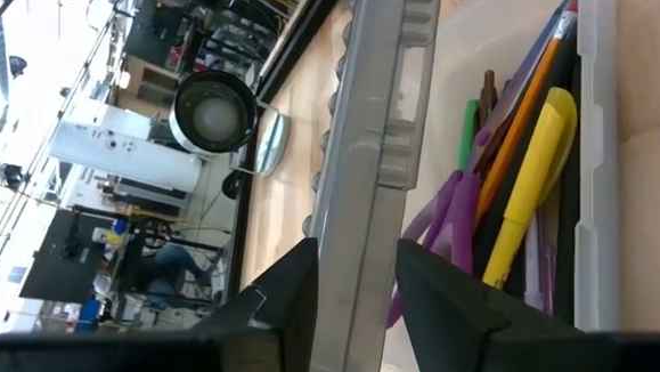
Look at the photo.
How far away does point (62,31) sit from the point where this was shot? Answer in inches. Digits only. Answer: 142.5
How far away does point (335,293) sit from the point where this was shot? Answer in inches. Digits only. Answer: 5.1
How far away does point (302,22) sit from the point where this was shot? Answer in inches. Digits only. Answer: 24.0
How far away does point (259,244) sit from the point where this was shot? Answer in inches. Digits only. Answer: 20.9
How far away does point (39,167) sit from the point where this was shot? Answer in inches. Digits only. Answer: 154.3
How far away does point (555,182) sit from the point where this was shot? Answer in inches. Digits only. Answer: 6.8
